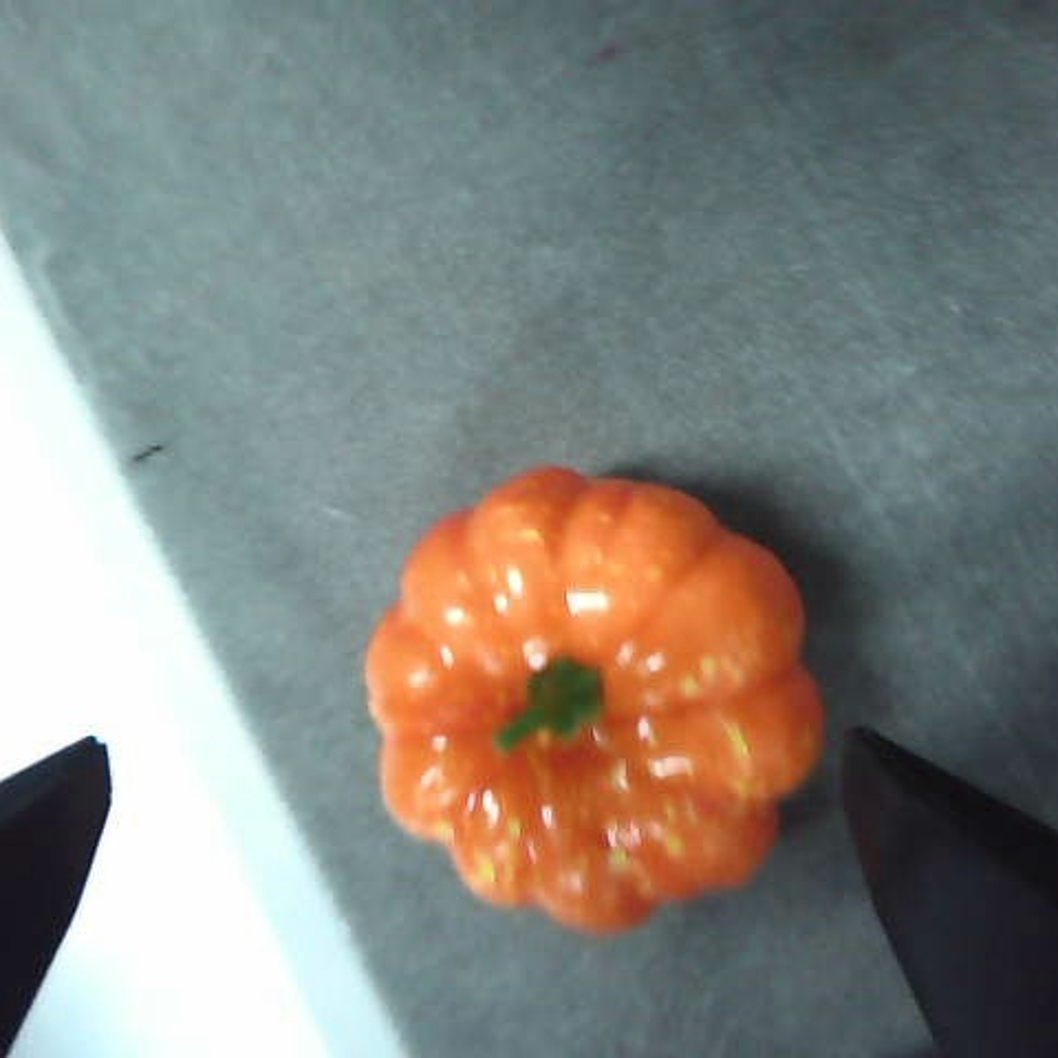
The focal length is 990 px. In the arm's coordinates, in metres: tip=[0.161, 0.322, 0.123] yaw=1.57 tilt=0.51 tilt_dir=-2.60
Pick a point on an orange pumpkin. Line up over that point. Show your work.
Orange pumpkin: pixel (596, 706)
Spot straight below the gripper: (547, 721)
Gap right in the image ≈ 0.008 m
Gap up in the image ≈ 0.002 m
Image right, in the arm's axes = (cos(yaw), sin(yaw)) = (cos(1.57), sin(1.57)) = (0.001, 1.000)
Image up, in the arm's axes = (-sin(yaw), cos(yaw)) = (-1.000, 0.001)
Move = gap right × image right + gap up × image up = 0.008 × (0.001, 1.000) + 0.002 × (-1.000, 0.001) = (-0.002, 0.008) m
New position = tip + move = (0.161, 0.322) + (-0.002, 0.008) = (0.159, 0.330) m
Length of the move = √((-0.002)² + 0.008²) = 0.008 m
Lined up to begin with (within 0.02 m)? 0.008 < 0.02, so yes
